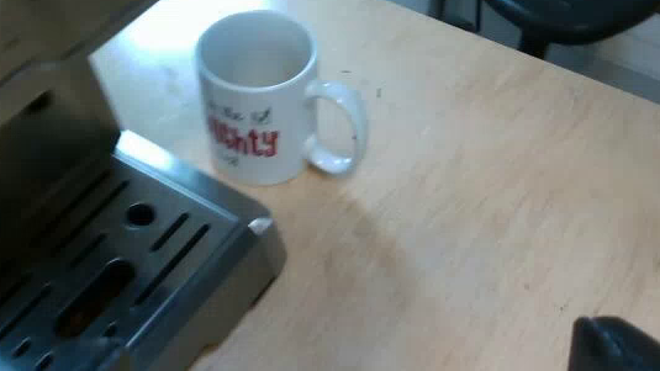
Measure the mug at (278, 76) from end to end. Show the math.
Real size ≈ 11.6 cm
Opposite edges: (269, 11), (294, 176)
Size in pixels = √((294 − 269)² + (176 − 11)²) = 167 px
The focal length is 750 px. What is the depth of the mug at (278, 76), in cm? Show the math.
Depth = focal length × real size ÷ size in pixels = 750 × 11.6 ÷ 167 = 52.1 cm
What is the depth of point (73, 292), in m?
0.412
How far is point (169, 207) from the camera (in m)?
0.449
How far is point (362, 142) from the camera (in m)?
0.501
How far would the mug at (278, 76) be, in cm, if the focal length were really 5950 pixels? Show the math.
Depth = focal length × real size ÷ size in pixels = 5950 × 11.6 ÷ 167 = 413.3 cm
